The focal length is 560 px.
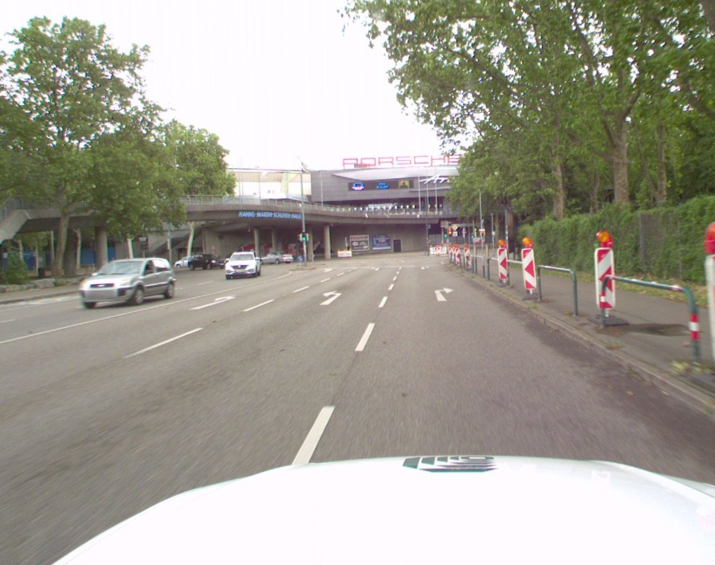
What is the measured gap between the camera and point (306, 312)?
13.9 meters

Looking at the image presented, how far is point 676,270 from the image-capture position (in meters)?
13.9

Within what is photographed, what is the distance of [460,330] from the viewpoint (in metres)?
9.97

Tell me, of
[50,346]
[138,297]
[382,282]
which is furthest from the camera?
[382,282]

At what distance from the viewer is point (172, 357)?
883cm

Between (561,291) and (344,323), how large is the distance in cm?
667

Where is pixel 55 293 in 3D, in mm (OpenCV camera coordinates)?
(-14760, 436, 30762)

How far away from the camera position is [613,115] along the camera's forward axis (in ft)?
57.0

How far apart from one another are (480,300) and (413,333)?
5.68 metres

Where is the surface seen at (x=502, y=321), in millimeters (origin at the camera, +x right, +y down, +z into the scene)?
(2919, 756, 10808)

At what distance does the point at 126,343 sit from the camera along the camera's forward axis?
10.5 metres

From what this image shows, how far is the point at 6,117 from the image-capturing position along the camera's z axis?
33957mm

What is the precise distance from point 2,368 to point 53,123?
36812 millimetres

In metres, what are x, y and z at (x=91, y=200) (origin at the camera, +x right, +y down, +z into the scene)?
(-16.05, -5.10, 37.13)

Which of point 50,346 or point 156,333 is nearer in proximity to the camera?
point 50,346

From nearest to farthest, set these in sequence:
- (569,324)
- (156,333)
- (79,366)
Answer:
(79,366) < (569,324) < (156,333)

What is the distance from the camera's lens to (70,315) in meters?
17.4

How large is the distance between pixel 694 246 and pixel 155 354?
458 inches

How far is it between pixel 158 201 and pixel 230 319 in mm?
29948

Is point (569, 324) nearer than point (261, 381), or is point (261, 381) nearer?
point (261, 381)

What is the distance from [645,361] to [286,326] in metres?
7.10

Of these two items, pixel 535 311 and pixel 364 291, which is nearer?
pixel 535 311

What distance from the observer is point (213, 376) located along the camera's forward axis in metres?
7.23
